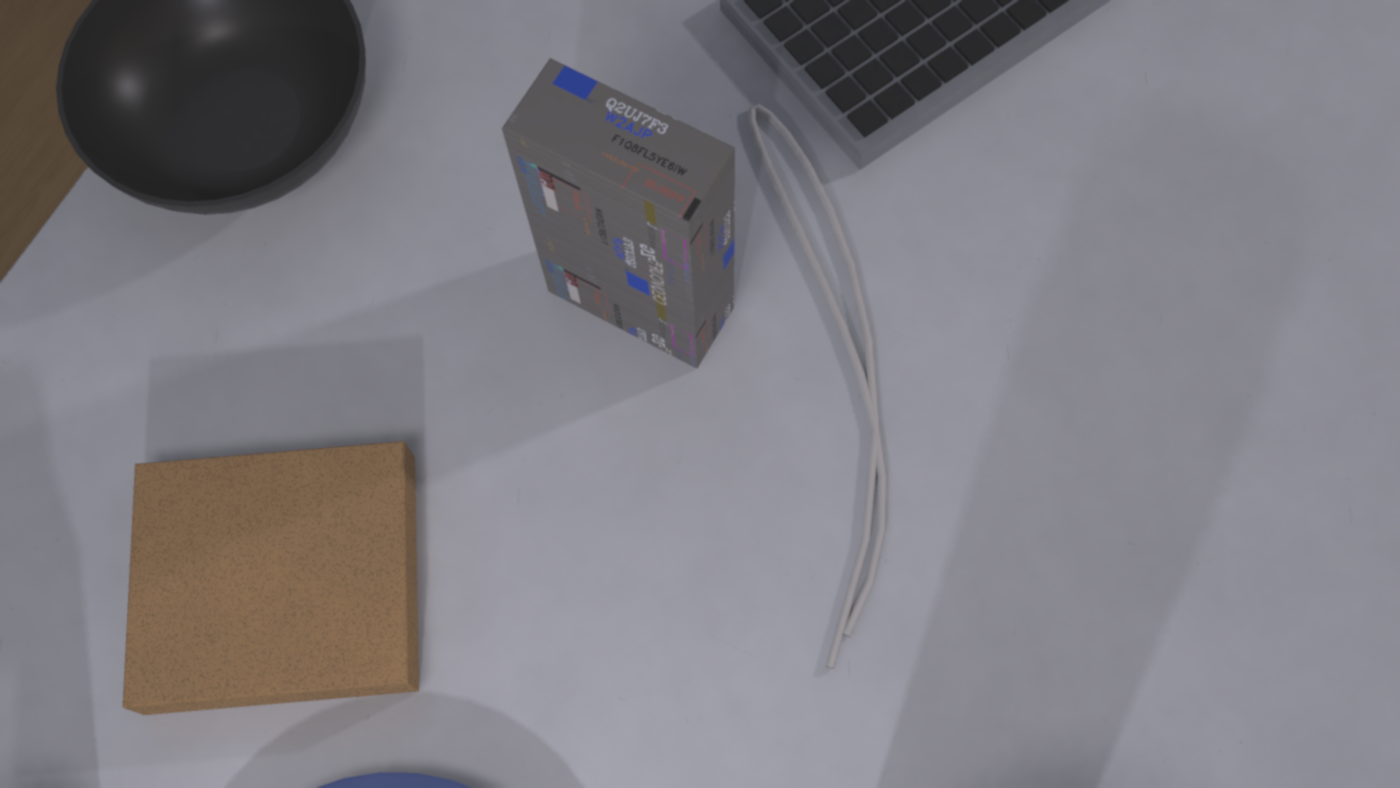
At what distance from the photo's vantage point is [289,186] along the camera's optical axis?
0.762 metres

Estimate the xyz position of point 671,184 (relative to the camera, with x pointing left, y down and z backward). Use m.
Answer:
(0.012, -0.088, -0.616)

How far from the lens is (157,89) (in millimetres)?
826

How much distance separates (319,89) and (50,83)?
1.049 meters

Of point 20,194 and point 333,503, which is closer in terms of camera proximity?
point 333,503

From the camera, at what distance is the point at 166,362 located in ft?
2.560

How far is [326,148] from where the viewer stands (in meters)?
0.759

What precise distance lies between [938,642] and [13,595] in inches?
18.27

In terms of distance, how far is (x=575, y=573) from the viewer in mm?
737

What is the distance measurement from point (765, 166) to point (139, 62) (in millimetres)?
355

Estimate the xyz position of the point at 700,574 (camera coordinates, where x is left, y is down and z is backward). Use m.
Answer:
(0.000, 0.091, -0.736)

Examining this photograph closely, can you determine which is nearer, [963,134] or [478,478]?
[478,478]

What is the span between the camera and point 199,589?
2.325 ft

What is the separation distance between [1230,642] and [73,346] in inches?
24.28

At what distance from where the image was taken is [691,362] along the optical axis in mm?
768

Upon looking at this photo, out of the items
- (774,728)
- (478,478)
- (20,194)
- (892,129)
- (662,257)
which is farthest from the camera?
(20,194)

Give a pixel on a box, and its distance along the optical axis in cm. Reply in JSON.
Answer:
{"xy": [272, 579], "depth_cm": 71.0}

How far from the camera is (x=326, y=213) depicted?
80.8 centimetres
